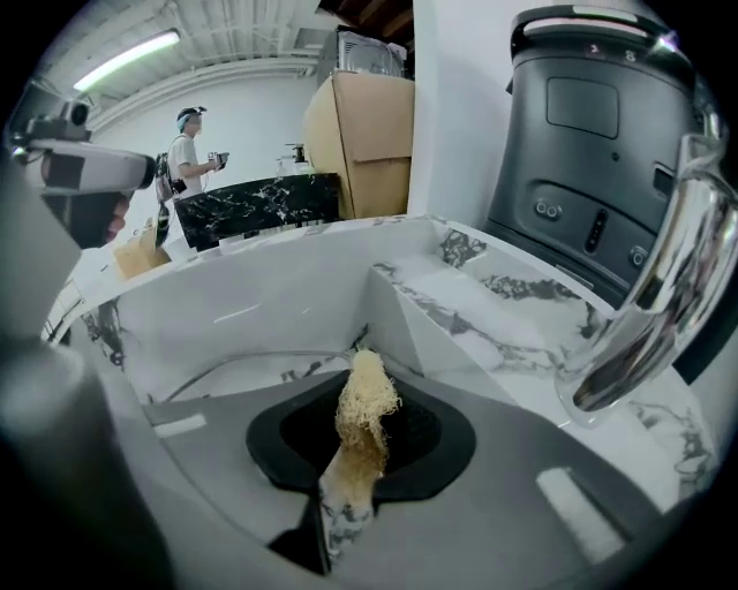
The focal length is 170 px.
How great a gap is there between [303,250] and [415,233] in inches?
4.67

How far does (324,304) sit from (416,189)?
503 millimetres

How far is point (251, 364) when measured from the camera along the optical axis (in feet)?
0.56

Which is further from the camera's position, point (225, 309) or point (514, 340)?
point (225, 309)

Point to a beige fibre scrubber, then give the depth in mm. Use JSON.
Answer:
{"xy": [367, 403], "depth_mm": 81}

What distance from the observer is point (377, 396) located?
83 millimetres

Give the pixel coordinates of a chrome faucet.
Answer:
(653,288)

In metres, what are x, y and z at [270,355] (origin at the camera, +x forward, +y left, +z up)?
(0.173, 0.110, -0.075)

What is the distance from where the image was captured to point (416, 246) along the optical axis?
7.56 inches

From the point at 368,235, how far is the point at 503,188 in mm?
473

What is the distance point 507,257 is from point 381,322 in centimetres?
14.1

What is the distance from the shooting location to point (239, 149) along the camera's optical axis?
175.0 centimetres

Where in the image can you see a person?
[186, 156]

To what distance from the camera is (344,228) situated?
0.478 feet

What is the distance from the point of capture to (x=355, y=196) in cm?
51.2

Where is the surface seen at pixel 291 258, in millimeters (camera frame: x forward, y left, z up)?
(133, 62, 24)

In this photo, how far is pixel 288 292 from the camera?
0.485 ft

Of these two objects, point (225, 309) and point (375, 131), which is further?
point (375, 131)

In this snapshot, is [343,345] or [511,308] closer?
[511,308]

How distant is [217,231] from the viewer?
0.41 meters
